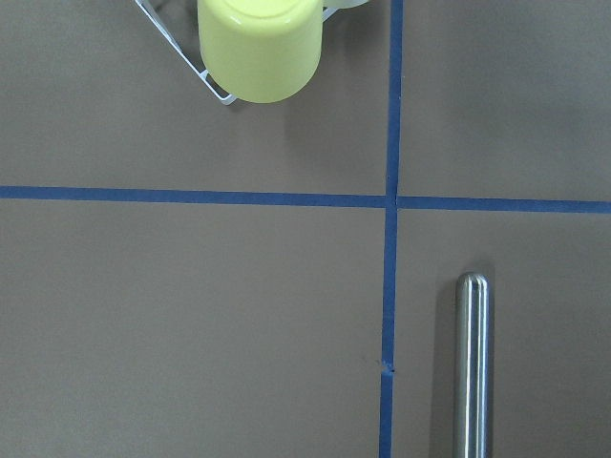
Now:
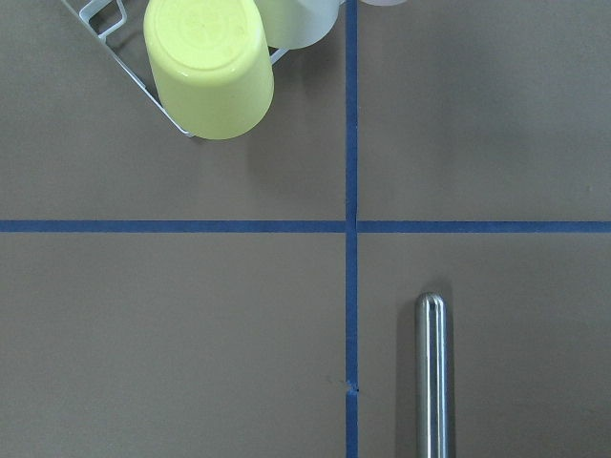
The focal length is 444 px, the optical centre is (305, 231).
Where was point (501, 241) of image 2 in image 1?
[548, 221]
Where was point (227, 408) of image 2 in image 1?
[259, 385]
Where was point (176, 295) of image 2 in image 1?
[209, 267]
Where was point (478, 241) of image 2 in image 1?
[524, 220]
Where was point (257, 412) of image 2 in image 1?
[289, 390]
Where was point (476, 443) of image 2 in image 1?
[515, 429]
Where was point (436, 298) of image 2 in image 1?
[479, 277]
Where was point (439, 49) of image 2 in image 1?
[489, 16]
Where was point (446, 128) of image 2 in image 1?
[494, 100]
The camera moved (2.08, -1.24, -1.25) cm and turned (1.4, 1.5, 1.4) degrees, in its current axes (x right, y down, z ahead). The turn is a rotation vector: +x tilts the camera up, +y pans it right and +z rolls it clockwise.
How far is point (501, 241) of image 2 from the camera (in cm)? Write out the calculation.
In image 1: (548, 221)
Lens distortion: small
Corrected for the turn = (548, 221) rotated by (-1.4, -1.5, -1.4) degrees = (533, 226)
Parallax in x = 533 - 501 = 32 px
Pixels from centre = 533 - 305 = 228 px
Depth = (focal length × move right - pixels from centre × move ahead) / parallax = (444 × 2.08 - 228 × (-1.25)) / 32 = (923.52 - (-285)) / 32 = 1208.52 / 32 = 37.8 cm
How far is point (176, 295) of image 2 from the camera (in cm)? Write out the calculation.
In image 1: (209, 267)
Lens distortion: small
Corrected for the turn = (209, 267) rotated by (-1.4, -1.5, -1.4) degrees = (198, 281)
Parallax in x = 198 - 176 = 22 px
Pixels from centre = 198 - 305 = -107 px
Depth = (focal length × move right - pixels from centre × move ahead) / parallax = (444 × 2.08 - (-107) × (-1.25)) / 22 = (923.52 - 133.75) / 22 = 789.77 / 22 = 35.9 cm
